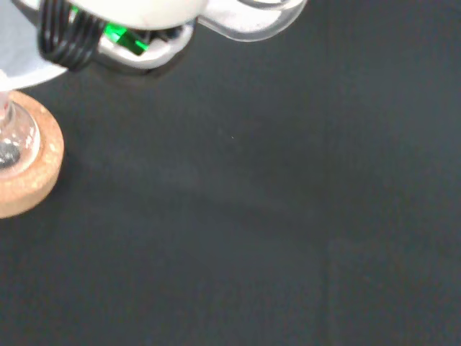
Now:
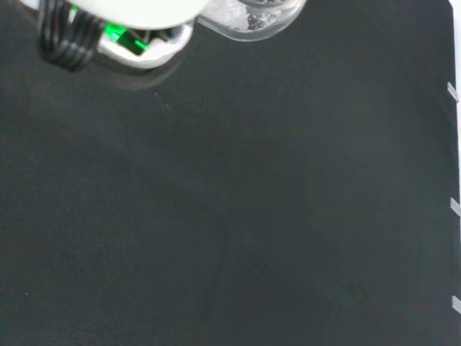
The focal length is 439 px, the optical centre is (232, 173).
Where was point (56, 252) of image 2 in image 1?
[166, 298]
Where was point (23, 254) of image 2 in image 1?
[137, 306]
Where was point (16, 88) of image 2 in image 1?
[99, 162]
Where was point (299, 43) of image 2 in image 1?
[351, 39]
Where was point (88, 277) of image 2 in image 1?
[199, 316]
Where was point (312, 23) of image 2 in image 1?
[360, 15]
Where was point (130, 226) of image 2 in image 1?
[226, 260]
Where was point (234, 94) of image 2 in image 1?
[296, 108]
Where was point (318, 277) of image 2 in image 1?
[439, 269]
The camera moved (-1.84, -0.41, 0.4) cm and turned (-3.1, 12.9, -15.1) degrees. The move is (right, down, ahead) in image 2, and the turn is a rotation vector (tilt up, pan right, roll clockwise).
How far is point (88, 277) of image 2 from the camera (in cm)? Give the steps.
Same point in image 1: (199, 316)
Lens distortion: small
With the camera's turn undone = (199, 316) rotated by (3.1, -12.9, 15.1) degrees = (63, 270)
Shift in x = 63 - 88 = -25 px
Pixels from centre = 63 - 232 = -169 px
Depth = (focal length * move right - pixels from centre * move ahead) / shift = (439 * (-1.84) - (-169) * 0.4) / (-25) = (-807.76 - (-67.6)) / (-25) = -740.16 / (-25) = 29.6 cm
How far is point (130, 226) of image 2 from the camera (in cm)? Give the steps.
Same point in image 1: (226, 260)
Lens distortion: small
With the camera's turn undone = (226, 260) rotated by (3.1, -12.9, 15.1) degrees = (107, 220)
Shift in x = 107 - 130 = -23 px
Pixels from centre = 107 - 232 = -125 px
Depth = (focal length * move right - pixels from centre * move ahead) / shift = (439 * (-1.84) - (-125) * 0.4) / (-23) = (-807.76 - (-50)) / (-23) = -757.76 / (-23) = 32.9 cm
